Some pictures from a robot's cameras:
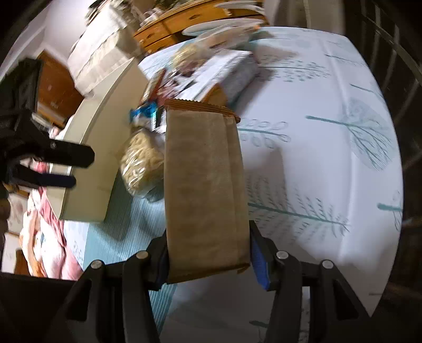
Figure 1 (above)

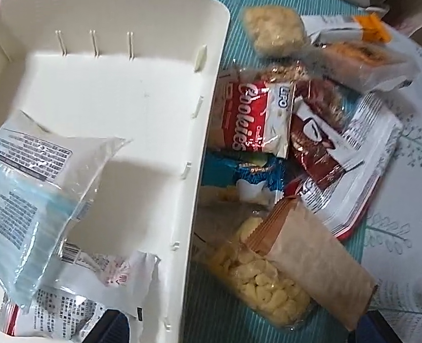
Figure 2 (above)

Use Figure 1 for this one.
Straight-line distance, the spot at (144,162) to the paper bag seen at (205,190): 10.9 cm.
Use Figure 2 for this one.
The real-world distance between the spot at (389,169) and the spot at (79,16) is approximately 36.0 cm.
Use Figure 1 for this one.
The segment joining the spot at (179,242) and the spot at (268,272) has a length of 5.3 cm.
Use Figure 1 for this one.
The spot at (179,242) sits 9.0 cm from the camera.
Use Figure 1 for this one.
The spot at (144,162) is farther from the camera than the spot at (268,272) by 10.8 cm.
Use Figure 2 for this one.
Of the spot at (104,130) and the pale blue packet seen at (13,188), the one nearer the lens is the pale blue packet seen at (13,188).
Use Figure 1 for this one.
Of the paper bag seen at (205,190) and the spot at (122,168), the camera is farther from the spot at (122,168).
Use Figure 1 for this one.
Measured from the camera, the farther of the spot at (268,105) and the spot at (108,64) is the spot at (108,64).
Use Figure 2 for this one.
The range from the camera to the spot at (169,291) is 22.9 cm.
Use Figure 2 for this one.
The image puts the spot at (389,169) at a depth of 30.6 cm.
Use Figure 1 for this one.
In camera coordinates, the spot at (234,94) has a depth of 19.5 cm.
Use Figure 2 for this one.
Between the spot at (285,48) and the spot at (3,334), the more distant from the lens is the spot at (285,48).
